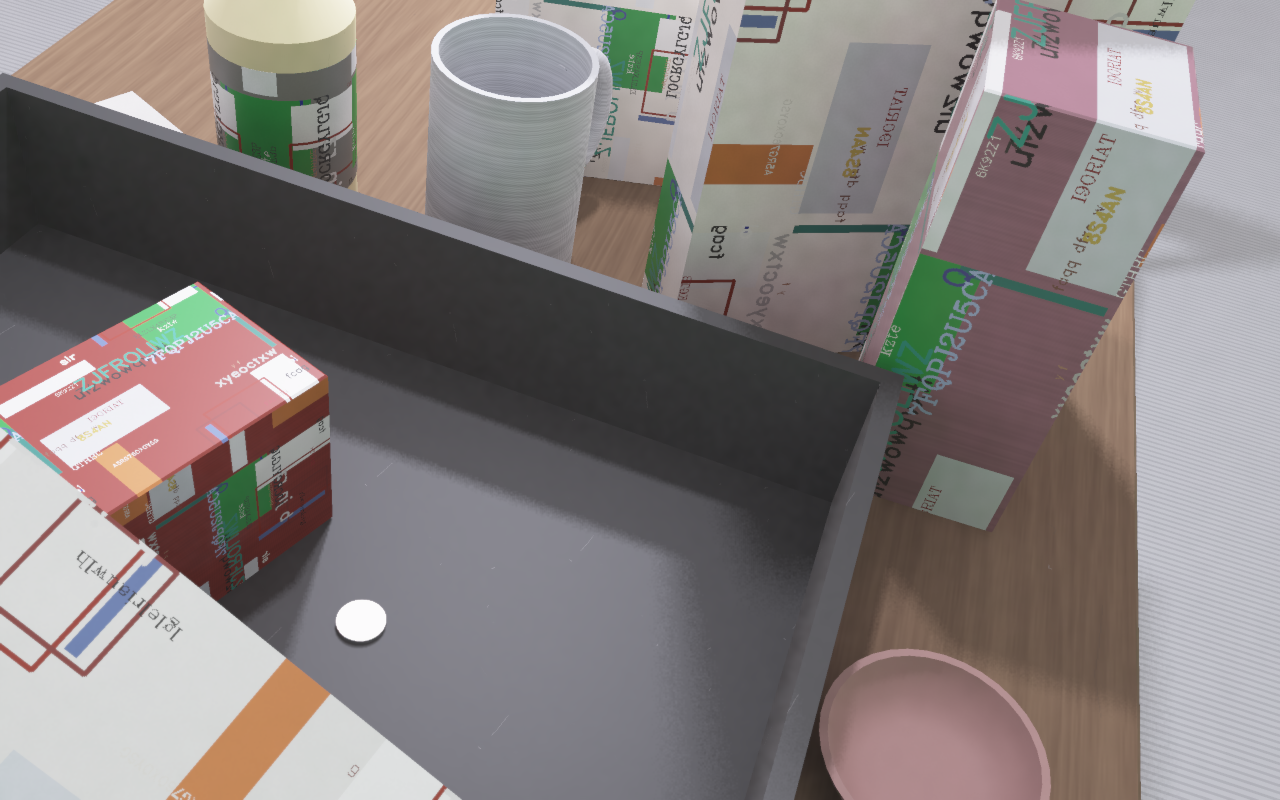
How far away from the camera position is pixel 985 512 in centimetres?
52.5

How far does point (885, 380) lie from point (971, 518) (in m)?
0.091

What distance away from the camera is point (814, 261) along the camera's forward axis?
1.813 ft

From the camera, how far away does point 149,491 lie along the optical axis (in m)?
0.382

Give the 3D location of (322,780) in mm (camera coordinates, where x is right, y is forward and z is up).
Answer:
(-70, 274, -84)

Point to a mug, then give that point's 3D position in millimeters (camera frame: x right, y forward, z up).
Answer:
(513, 141), at (-54, 529, 110)

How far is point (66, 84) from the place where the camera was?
0.658 m

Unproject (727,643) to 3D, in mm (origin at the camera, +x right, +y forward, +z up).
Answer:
(33, 468, -92)

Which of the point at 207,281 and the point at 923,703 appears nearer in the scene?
the point at 923,703

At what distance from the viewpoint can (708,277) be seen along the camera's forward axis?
0.546 meters

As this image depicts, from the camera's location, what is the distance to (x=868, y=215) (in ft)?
1.770

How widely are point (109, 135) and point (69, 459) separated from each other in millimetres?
195

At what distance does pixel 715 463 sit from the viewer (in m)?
0.532

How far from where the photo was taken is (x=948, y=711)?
0.455 meters

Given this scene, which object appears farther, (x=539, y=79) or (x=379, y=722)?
(x=539, y=79)

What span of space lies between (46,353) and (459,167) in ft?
0.622

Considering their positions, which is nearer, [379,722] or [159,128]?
[379,722]

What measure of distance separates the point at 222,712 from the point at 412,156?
1.443 feet
